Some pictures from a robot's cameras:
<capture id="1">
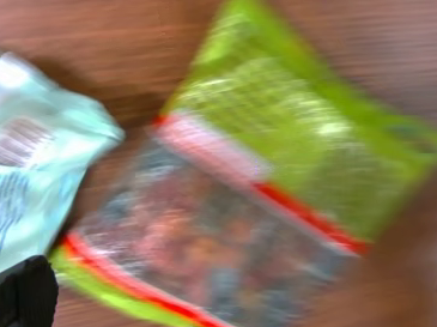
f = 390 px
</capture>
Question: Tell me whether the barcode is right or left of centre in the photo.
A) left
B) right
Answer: A) left

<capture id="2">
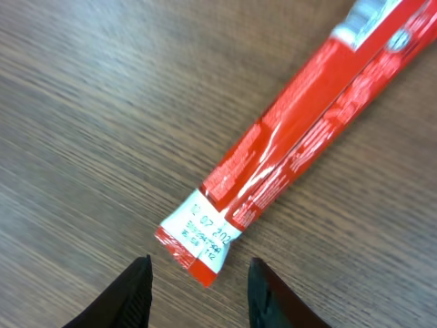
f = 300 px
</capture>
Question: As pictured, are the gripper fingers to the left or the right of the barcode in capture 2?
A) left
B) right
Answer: A) left

